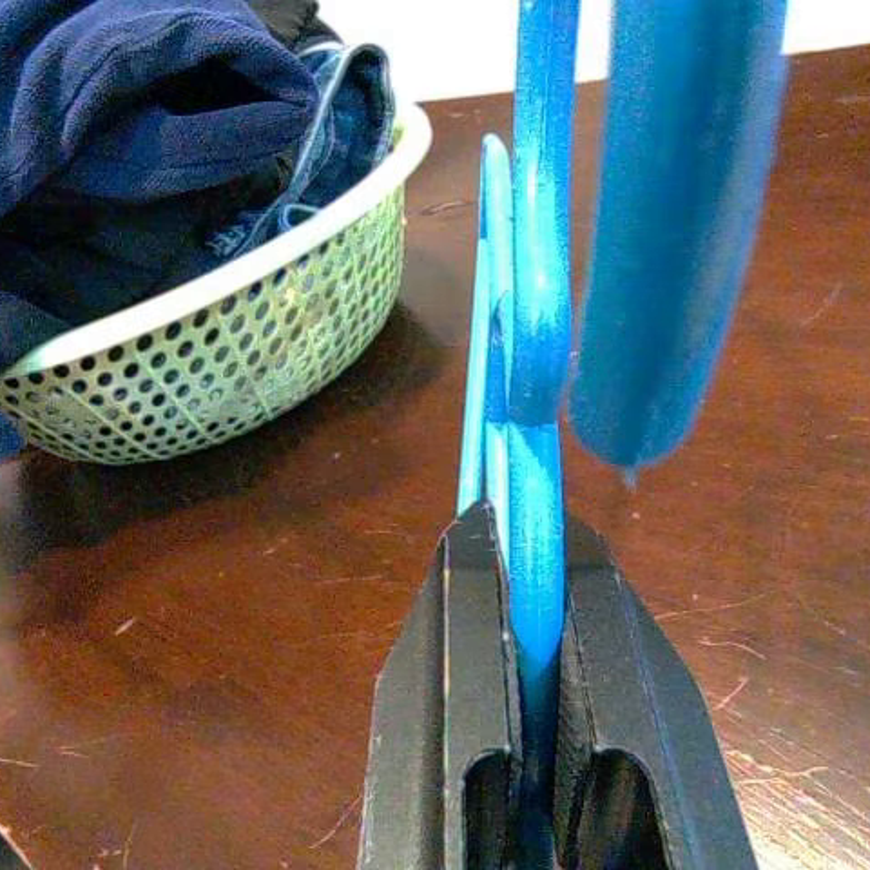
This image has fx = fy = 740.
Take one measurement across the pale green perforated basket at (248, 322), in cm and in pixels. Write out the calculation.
Physical size ≈ 16.6 cm
Edge pixels: (51, 452), (403, 220)
Size in pixels = √((403 − 51)² + (452 − 220)²) = 422 px
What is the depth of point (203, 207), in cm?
23.8
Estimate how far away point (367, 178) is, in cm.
27.1
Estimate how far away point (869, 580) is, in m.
0.188
